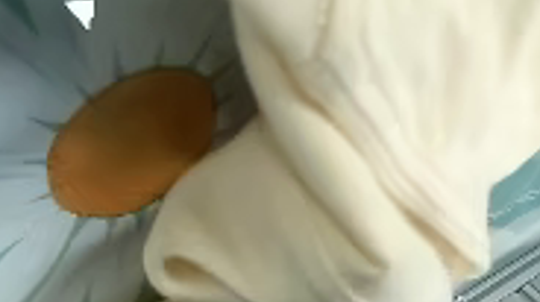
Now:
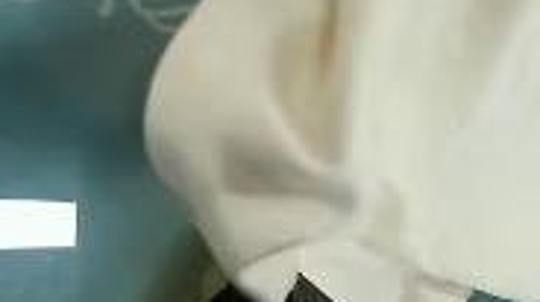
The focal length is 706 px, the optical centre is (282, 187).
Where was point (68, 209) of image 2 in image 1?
out of view
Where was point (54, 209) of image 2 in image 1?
out of view
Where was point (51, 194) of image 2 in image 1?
out of view
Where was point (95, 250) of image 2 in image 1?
out of view
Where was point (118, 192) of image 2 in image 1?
out of view
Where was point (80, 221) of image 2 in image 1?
out of view
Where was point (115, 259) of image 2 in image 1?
out of view
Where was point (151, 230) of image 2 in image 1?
out of view
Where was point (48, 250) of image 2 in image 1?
out of view
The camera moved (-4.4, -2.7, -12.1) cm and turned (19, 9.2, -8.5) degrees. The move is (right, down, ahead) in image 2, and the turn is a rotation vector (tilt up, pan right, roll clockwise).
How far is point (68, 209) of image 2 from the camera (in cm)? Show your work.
Same point in image 1: out of view, so can't triangulate
Depth ≈ 16.5 cm
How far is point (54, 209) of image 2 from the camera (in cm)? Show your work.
Same point in image 1: out of view, so can't triangulate
Depth ≈ 16.3 cm
